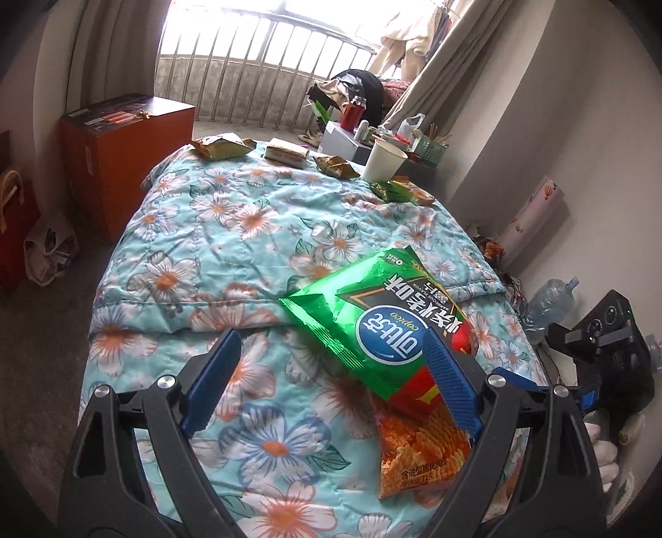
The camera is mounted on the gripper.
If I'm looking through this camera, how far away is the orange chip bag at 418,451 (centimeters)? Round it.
I'd say 14 centimeters.
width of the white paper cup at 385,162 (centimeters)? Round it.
Just about 6 centimeters.
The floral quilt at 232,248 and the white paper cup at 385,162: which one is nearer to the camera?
That's the floral quilt.
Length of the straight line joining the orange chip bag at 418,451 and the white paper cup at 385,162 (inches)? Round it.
Looks like 18 inches.
